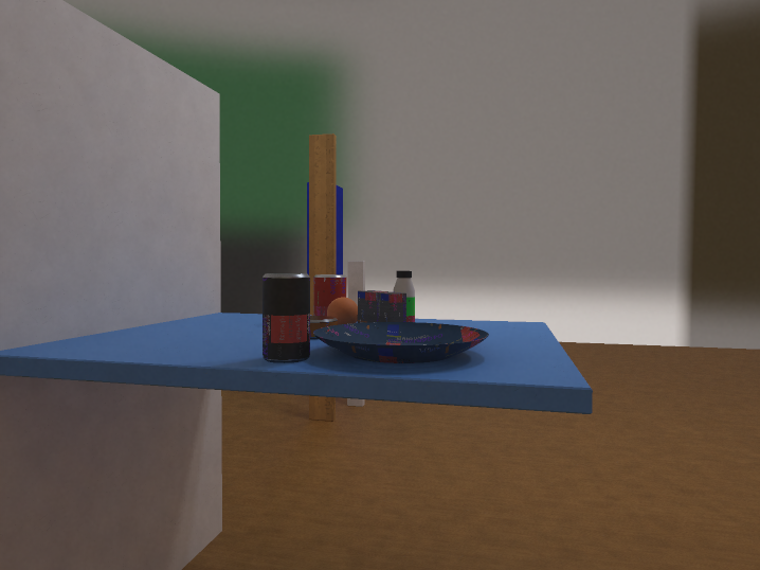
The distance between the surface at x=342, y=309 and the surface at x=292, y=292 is 34.2 cm.
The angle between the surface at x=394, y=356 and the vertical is 61 degrees.
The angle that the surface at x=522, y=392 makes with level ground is 90 degrees.
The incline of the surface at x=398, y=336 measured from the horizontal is 28 degrees.
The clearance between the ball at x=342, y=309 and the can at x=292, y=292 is 27.6 cm.
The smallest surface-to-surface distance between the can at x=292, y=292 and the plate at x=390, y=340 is 0.7 cm.
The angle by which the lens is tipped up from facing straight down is 88 degrees.
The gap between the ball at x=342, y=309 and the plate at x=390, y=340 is 14.0 cm.
